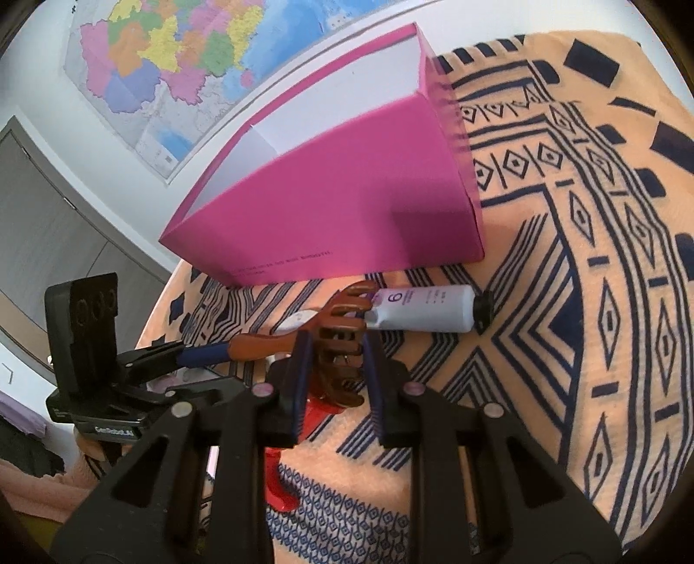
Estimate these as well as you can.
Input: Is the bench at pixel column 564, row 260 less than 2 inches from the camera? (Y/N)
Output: N
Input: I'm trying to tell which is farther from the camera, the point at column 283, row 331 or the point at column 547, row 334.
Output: The point at column 283, row 331
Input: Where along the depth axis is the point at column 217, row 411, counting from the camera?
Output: 2.9 inches
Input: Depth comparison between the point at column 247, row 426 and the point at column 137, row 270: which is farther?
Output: The point at column 137, row 270
